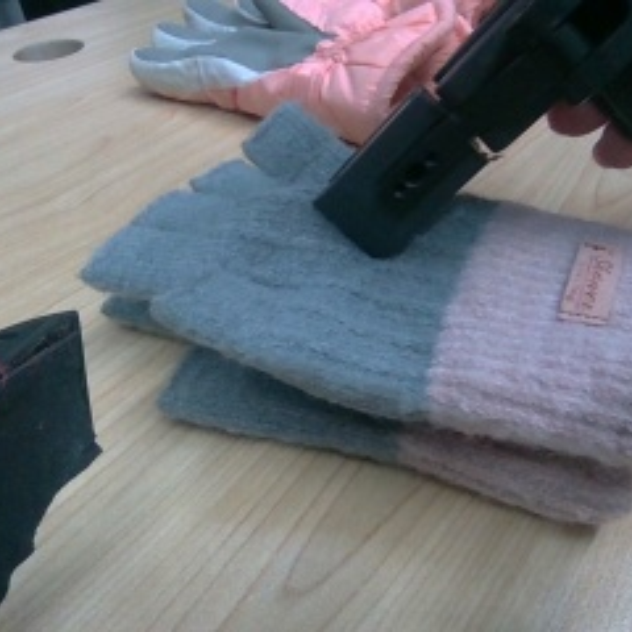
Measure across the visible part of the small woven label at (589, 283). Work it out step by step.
True size ≈ 1.0 cm
Edges: (569, 278), (615, 290)
Apparent size = √((615 - 569)² + (290 - 278)²) = 48 px
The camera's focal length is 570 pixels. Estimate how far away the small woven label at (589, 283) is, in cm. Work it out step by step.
Depth = focal length · true size / apparent size = 570 · 1.0 / 48 = 11.9 cm
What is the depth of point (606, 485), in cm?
12.6
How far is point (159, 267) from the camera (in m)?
0.153
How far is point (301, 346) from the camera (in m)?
0.132
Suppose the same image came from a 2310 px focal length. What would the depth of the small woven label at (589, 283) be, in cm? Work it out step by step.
Depth = focal length · true size / apparent size = 2310 · 1.0 / 48 = 48.1 cm
